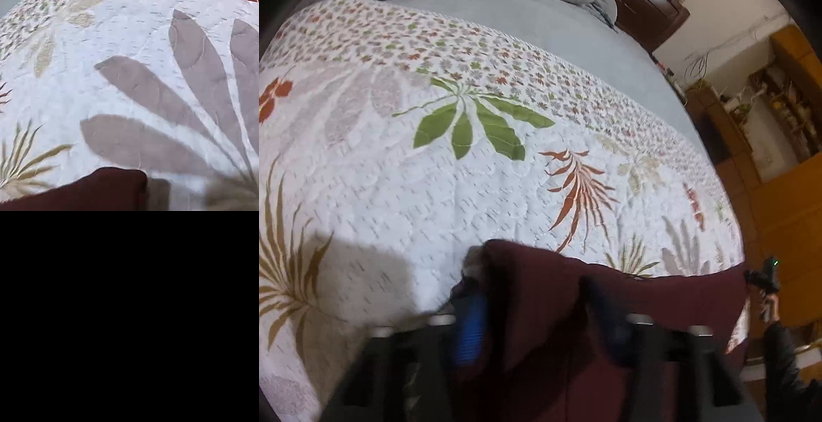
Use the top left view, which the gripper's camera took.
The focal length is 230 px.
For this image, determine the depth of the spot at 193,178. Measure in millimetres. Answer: 93 mm
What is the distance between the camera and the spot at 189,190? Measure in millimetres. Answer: 92 mm
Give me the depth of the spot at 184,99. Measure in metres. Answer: 0.112 m
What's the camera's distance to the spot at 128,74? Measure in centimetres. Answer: 13.4 cm
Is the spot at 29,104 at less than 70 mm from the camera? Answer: no
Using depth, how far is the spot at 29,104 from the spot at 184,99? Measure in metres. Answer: 0.119 m
